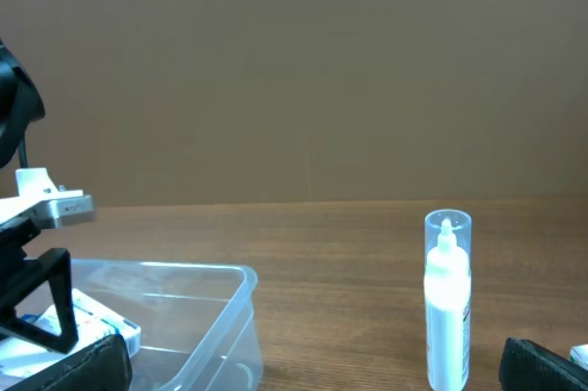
What's the along-axis gap between the gripper tips and the spray bottle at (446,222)? -> approx. 15.4 cm
Does the extended centerline of the gripper come within 4 cm of the spray bottle? (yes/no) -> no
